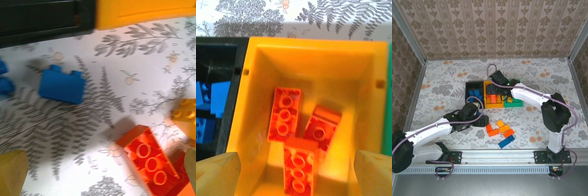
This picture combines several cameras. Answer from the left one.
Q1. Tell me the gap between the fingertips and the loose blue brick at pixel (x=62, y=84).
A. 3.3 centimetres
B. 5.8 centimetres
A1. B. 5.8 centimetres

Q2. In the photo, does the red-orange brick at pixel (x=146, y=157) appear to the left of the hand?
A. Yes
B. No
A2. B. No

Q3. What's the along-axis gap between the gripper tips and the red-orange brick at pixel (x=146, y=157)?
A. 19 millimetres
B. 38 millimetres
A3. B. 38 millimetres

